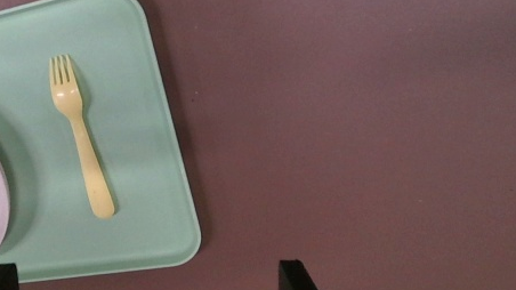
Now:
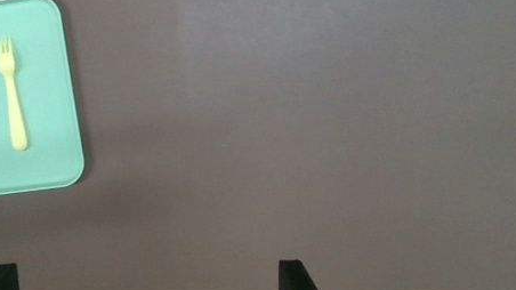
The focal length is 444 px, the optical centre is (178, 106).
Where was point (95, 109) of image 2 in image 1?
[211, 155]
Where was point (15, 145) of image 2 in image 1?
[97, 210]
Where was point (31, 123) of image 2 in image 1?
[117, 180]
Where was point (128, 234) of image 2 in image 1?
out of view
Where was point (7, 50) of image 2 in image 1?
[67, 78]
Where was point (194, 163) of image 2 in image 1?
[371, 227]
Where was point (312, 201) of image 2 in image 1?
out of view
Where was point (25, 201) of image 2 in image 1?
[120, 278]
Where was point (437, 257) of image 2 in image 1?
out of view
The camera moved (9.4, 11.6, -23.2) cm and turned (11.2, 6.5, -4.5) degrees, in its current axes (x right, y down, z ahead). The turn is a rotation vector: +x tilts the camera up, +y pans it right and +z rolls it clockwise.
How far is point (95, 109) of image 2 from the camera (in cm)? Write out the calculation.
Same point in image 1: (211, 155)
Lens distortion: small
Corrected for the turn = (211, 155) rotated by (-11.2, -6.5, 4.5) degrees = (153, 246)
Disparity in y = 246 − 109 = 137 px
Pixels from centre = 246 − 106 = 140 px
Depth = (focal length × move down − pixels from centre × move ahead) ÷ disparity = (444 × 11.6 − 140 × (-23.2)) ÷ 137 = (5150.4 − (-3248)) ÷ 137 = 8398.4 ÷ 137 = 61.3 cm
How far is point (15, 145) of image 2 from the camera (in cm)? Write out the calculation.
Same point in image 1: (97, 210)
Lens distortion: small
Corrected for the turn = (97, 210) rotated by (-11.2, -6.5, 4.5) degrees = (23, 302)
Disparity in y = 302 − 145 = 157 px
Pixels from centre = 302 − 106 = 196 px
Depth = (focal length × move down − pixels from centre × move ahead) ÷ disparity = (444 × 11.6 − 196 × (-23.2)) ÷ 157 = (5150.4 − (-4547.2)) ÷ 157 = 9697.6 ÷ 157 = 61.8 cm
